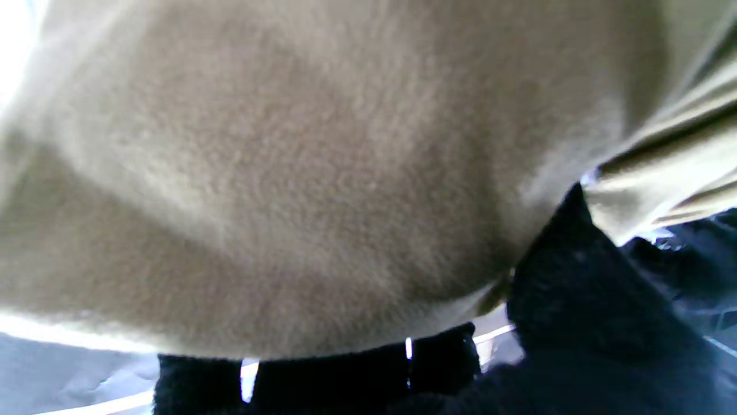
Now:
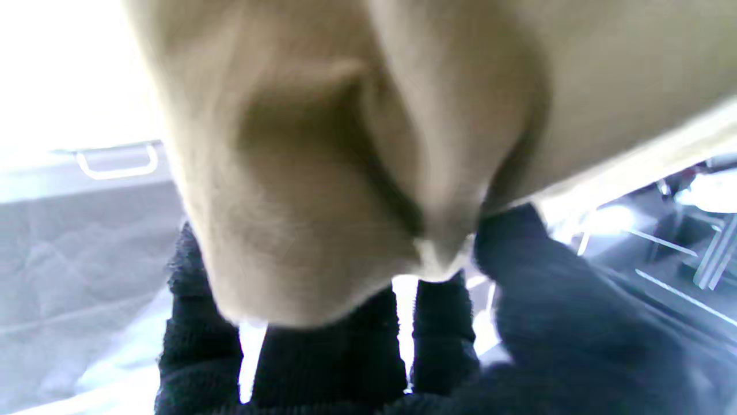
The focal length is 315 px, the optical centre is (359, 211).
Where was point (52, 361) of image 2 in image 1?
[81, 361]
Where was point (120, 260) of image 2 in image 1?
hidden
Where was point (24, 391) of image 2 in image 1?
[50, 389]
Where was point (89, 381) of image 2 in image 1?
[112, 387]
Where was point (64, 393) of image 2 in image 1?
[87, 397]
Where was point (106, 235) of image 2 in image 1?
hidden
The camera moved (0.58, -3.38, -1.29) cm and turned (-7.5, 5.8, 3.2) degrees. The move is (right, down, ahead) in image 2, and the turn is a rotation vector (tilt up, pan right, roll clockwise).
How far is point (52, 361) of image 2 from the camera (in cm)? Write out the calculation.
Match in image 1: (81, 361)
Lens distortion: small
Corrected for the turn = (81, 361) rotated by (7.5, -5.8, -3.2) degrees = (46, 341)
Shift in y = 341 - 361 = -20 px
Pixels from centre = 341 - 211 = 130 px
Depth = (focal length · move down - pixels from centre · move ahead) / shift = (315 · (-3.38) - 130 · (-1.29)) / (-20) = (-1064.7 - (-167.7)) / (-20) = -897 / (-20) = 44.9 cm
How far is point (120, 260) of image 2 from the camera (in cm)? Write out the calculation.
Match in image 1: hidden, so can't triangulate
Depth by eye ≈ 45.5 cm
